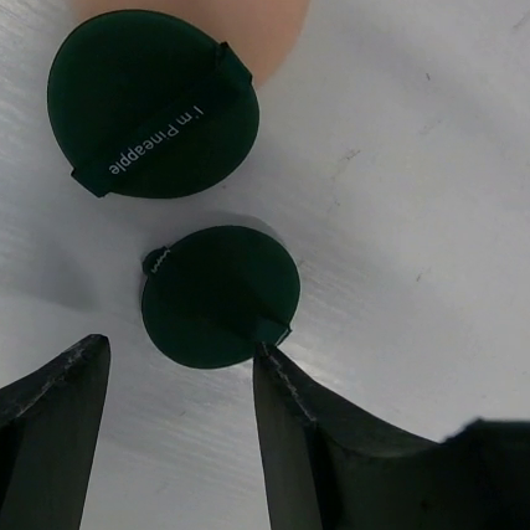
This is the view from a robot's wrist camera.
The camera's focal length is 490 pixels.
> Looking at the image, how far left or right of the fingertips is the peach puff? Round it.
right: 2 centimetres
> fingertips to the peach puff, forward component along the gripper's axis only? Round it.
5 centimetres
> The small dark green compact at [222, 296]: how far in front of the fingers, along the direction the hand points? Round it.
2 centimetres
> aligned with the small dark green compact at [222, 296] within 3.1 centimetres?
yes
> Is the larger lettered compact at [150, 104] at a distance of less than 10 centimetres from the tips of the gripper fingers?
yes
